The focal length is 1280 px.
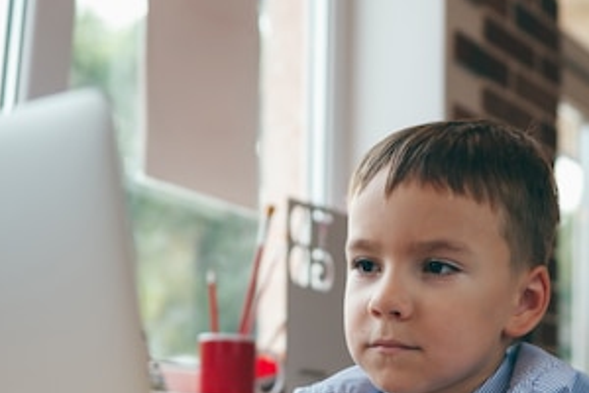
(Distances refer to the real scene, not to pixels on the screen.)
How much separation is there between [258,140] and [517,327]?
1.15m

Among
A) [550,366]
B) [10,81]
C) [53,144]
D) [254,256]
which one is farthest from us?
[254,256]

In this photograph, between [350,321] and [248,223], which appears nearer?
[350,321]

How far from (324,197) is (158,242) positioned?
51 centimetres

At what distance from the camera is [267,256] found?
2276 millimetres

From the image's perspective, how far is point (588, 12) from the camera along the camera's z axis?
4.24 metres

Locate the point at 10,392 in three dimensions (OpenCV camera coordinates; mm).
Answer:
(-139, 96, 625)

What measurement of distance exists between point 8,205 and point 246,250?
1.69 meters

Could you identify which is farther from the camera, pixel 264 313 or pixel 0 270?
pixel 264 313

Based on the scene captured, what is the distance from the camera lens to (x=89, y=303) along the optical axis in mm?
579

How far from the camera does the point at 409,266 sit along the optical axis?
3.55 feet

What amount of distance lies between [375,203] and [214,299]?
3.00ft

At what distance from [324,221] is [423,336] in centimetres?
106

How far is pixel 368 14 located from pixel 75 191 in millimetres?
2112

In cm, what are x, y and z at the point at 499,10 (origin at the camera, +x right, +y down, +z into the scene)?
(44, -40, 281)

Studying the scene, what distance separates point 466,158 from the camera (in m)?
1.11

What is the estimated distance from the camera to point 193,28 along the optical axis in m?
2.15

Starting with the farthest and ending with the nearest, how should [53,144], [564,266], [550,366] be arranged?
[564,266], [550,366], [53,144]

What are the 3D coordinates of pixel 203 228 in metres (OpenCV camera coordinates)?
(-0.16, 0.06, 2.21)

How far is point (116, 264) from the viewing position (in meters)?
0.57

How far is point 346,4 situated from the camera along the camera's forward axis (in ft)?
8.74

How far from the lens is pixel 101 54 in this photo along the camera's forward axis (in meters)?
2.00

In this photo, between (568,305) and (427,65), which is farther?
(568,305)
